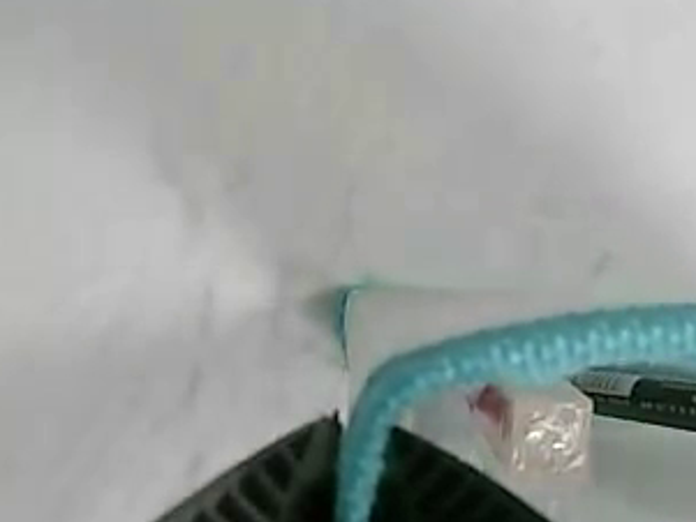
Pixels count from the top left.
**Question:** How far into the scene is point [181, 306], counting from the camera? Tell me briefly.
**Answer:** 297 millimetres or so.

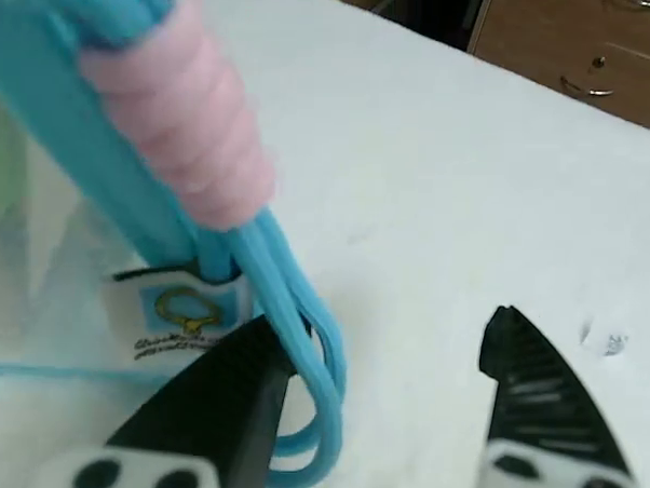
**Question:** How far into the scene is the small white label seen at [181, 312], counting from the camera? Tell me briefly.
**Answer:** 126 millimetres or so.

